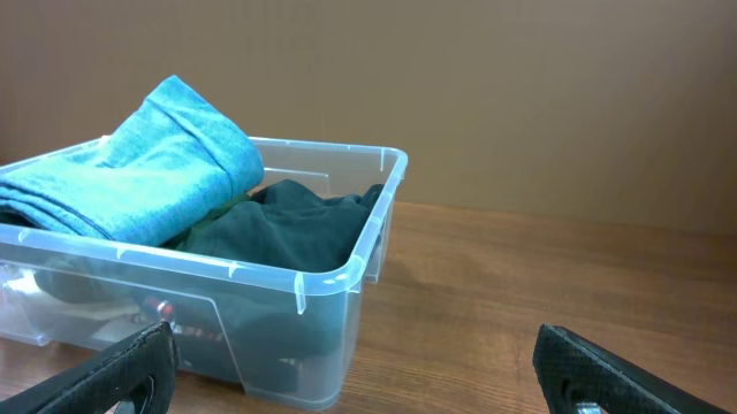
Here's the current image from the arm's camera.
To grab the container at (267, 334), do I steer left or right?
Left
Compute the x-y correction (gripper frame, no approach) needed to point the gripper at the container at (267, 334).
Left by 2.6 inches; down by 4.3 inches
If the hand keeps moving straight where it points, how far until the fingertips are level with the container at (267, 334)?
Around 4.6 inches
